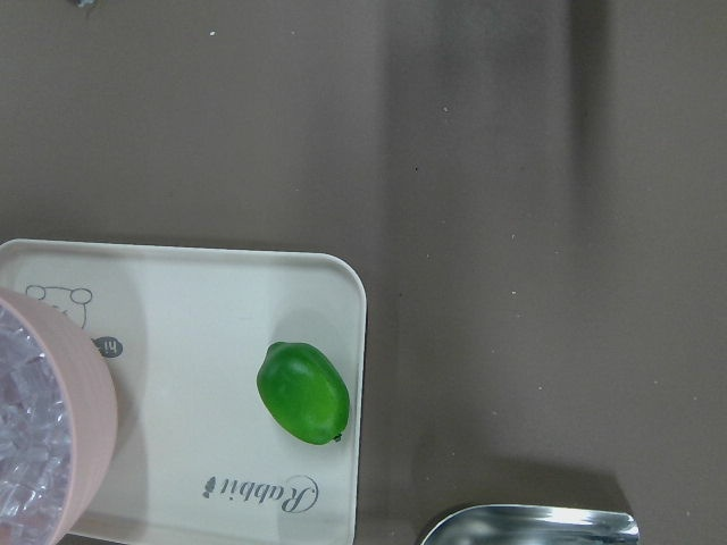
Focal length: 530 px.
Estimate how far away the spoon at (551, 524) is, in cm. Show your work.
Physical size: about 12.6 cm
Edge pixels: (435, 524), (636, 524)
Apparent size = 636 - 435 = 201 px
Depth = focal length * physical size / apparent size = 530 * 12.6 / 201 = 33.2 cm
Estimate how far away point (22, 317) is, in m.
0.305
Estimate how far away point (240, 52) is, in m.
0.384
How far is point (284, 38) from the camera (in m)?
0.377
